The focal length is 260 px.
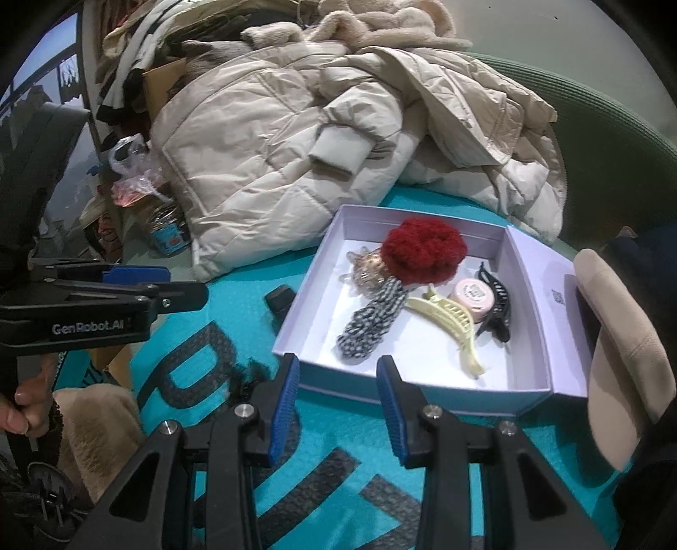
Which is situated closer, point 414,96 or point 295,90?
point 414,96

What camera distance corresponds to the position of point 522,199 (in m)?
0.312

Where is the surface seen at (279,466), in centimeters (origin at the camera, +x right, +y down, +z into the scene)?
(-4.7, 14.3, 17.5)

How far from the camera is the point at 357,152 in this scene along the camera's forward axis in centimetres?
29.7

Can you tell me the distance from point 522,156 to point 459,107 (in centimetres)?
15.5

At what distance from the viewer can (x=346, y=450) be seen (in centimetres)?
18.3

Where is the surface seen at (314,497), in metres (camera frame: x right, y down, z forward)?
(-0.018, 0.160, 0.156)

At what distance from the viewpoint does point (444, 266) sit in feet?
0.918

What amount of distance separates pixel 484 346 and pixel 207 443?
0.848 feet

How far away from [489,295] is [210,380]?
308mm

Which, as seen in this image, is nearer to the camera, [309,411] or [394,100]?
[309,411]

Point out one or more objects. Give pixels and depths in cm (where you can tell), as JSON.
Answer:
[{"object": "black hair band", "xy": [248, 379]}, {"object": "mat", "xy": [237, 305], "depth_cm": 30.1}, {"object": "red scrunchie", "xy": [423, 250], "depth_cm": 26.6}]

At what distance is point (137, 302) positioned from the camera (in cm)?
8.5

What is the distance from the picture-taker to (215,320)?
28.8cm

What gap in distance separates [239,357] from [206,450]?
0.654 feet

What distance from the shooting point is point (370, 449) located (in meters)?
0.183

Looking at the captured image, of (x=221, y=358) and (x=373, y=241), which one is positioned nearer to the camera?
(x=221, y=358)

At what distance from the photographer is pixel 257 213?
31.9 cm
